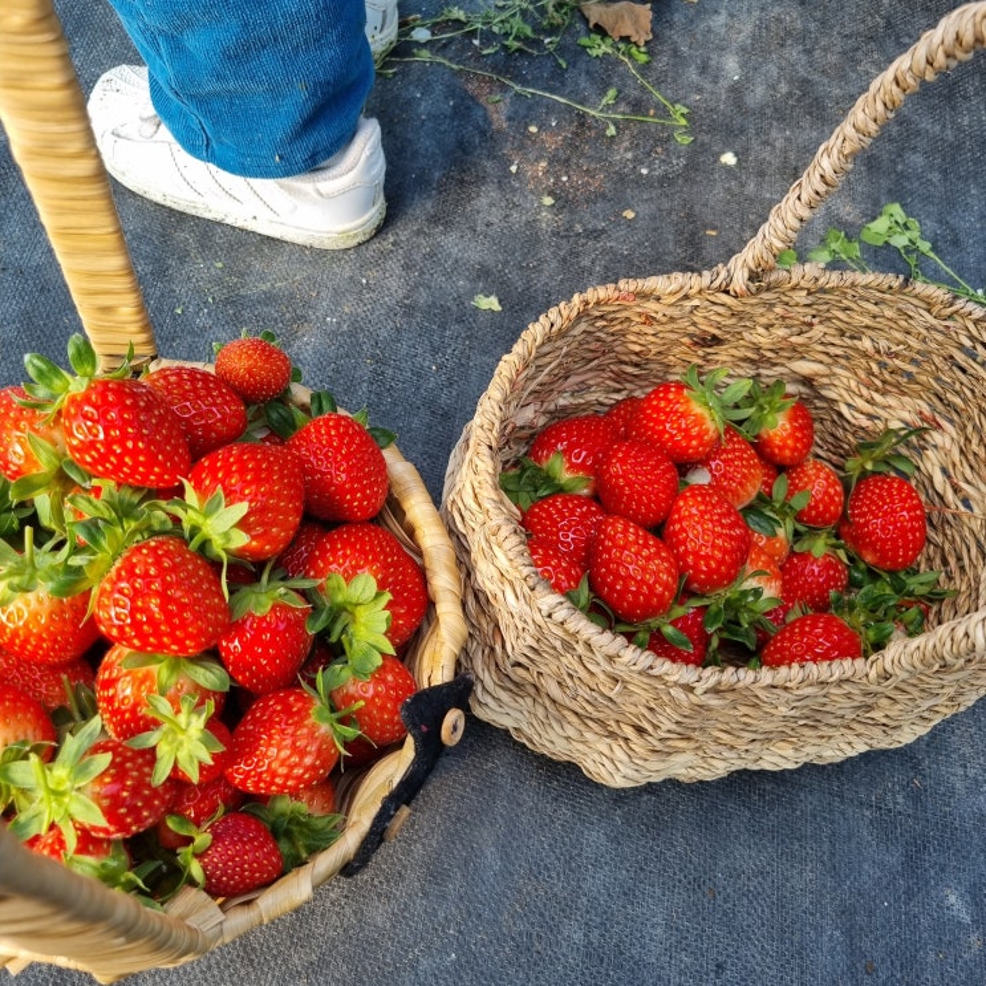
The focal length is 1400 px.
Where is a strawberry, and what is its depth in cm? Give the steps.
Location: (110, 418)
Endpoints: (28, 353), (181, 477)
Size in pixels = √((181 - 28)² + (477 - 353)²) = 197 px
True size ≈ 6.0 cm
Depth = focal length × true size / size in pixels = 1400 × 6.0 / 197 = 42.6 cm
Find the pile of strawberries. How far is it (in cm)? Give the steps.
Location: (727, 526)
Endpoints: (500, 478), (938, 573)
Size in pixels = √((938 - 500)² + (573 - 478)²) = 448 px
True size ≈ 17.2 cm
Depth = focal length × true size / size in pixels = 1400 × 17.2 / 448 = 53.8 cm
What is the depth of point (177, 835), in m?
0.430
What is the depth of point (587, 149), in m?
0.750
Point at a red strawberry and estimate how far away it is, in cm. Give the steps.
Location: (162, 599)
Endpoints: (98, 585), (228, 615)
Size in pixels = √((228 - 98)² + (615 - 585)²) = 133 px
True size ≈ 3.9 cm
Depth = focal length × true size / size in pixels = 1400 × 3.9 / 133 = 41.1 cm
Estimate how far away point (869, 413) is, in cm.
58.1
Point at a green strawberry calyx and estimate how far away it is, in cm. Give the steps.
Location: (353, 620)
Endpoints: (331, 572), (376, 669)
Size in pixels = √((376 - 331)² + (669 - 572)²) = 107 px
True size ≈ 3.4 cm
Depth = focal length × true size / size in pixels = 1400 × 3.4 / 107 = 44.5 cm
